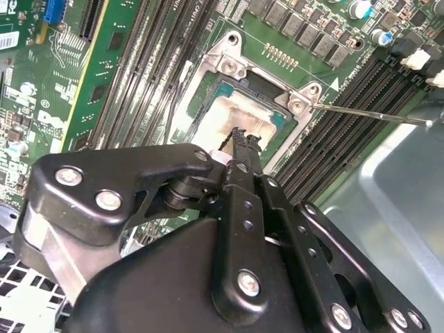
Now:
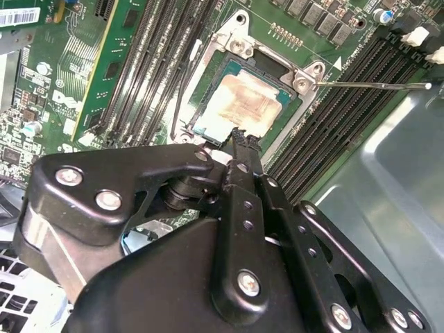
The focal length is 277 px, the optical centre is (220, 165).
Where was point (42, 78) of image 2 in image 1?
[27, 98]
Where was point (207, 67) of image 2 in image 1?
[198, 88]
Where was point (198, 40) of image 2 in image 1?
[188, 61]
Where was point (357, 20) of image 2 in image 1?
[355, 41]
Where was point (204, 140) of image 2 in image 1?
hidden
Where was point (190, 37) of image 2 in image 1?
[180, 58]
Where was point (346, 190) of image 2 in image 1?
[343, 213]
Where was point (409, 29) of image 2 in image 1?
[409, 52]
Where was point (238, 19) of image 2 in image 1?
[231, 39]
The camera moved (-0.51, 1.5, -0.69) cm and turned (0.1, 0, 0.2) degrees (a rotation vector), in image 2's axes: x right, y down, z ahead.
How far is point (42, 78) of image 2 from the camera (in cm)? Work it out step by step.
Match in image 1: (27, 98)
Lens distortion: small
Without the rotation = (27, 98) rotated by (-0.1, 0, -0.2) degrees = (27, 99)
Parallax in y = 99 − 78 = 21 px
Pixels from centre = 99 − 165 = -66 px
Depth = (focal length × move down − pixels from centre × move ahead) / parallax = (277 × 1.5 − (-66) × (-0.69)) / 21 = (415.5 − 45.54) / 21 = 369.96 / 21 = 17.6 cm
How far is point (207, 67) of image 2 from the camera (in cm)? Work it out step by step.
Match in image 1: (198, 88)
Lens distortion: small
Without the rotation = (198, 88) rotated by (-0.1, 0, -0.2) degrees = (198, 89)
Parallax in y = 89 − 67 = 22 px
Pixels from centre = 89 − 165 = -76 px
Depth = (focal length × move down − pixels from centre × move ahead) / parallax = (277 × 1.5 − (-76) × (-0.69)) / 22 = (415.5 − 52.44) / 22 = 363.06 / 22 = 16.5 cm
